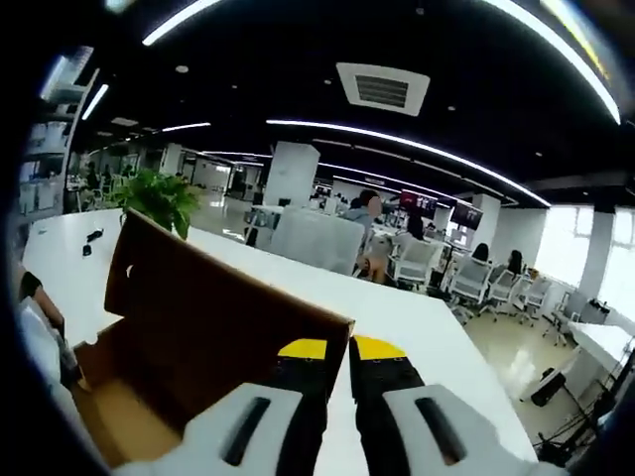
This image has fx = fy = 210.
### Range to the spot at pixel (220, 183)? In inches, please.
180.9in

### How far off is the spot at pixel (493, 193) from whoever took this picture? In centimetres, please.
413.1cm

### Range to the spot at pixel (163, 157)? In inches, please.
153.5in

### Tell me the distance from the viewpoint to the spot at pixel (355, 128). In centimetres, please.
340.0cm

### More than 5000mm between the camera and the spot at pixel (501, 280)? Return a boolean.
false

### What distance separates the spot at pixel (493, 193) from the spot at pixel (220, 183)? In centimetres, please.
699.2cm

